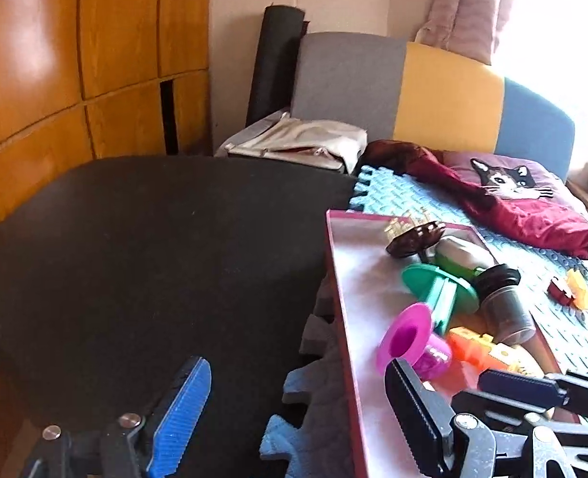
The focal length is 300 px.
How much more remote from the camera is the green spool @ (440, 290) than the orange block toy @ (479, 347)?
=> The depth of the green spool @ (440, 290) exceeds that of the orange block toy @ (479, 347) by 0.041 meters.
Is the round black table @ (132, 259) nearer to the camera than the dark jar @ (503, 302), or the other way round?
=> Checking the dark jar @ (503, 302) against the round black table @ (132, 259), the one with less depth is the dark jar.
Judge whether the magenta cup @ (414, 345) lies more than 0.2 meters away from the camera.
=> No
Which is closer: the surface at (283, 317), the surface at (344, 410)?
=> Weighing the surface at (283, 317) against the surface at (344, 410) for camera distance, the nearer is the surface at (344, 410).
